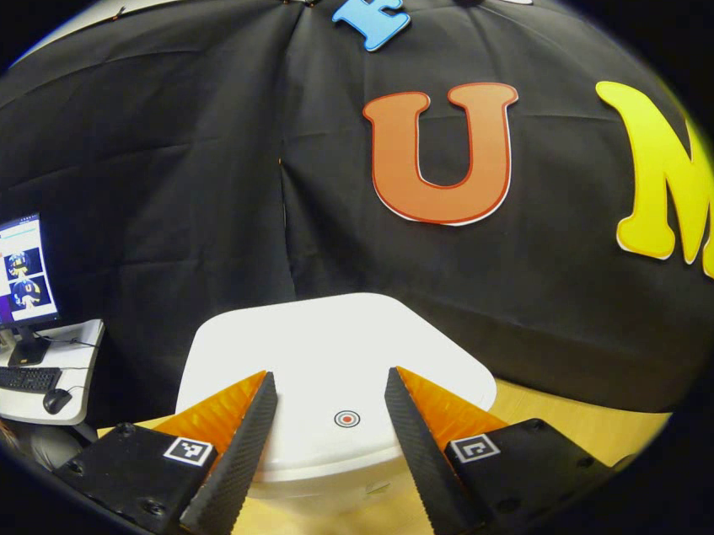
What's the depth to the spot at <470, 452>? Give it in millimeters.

~62 millimeters.

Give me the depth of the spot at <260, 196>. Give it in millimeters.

~636 millimeters.

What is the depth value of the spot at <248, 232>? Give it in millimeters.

~648 millimeters.

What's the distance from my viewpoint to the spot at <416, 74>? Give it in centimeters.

~40.2 centimeters.

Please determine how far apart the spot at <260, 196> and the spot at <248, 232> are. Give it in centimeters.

~11.1 centimeters.

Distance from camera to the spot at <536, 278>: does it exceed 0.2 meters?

Yes.

